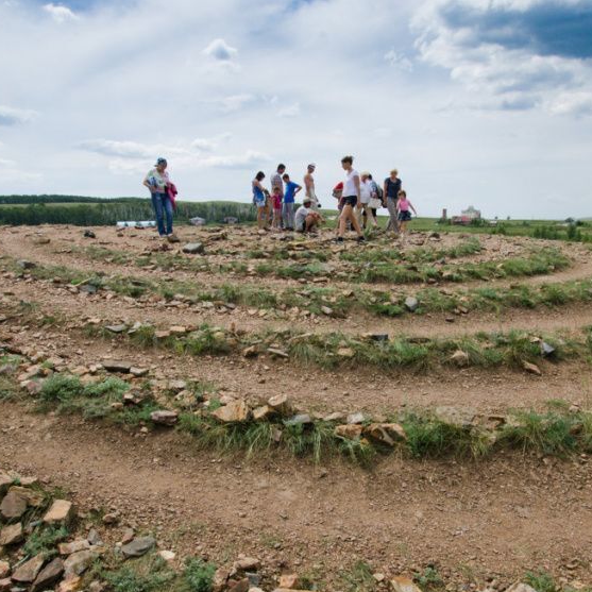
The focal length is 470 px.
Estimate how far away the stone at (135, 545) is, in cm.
422.7
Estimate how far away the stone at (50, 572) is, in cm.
385.0
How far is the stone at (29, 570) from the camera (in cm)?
388.2
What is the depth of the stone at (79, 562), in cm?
397.7
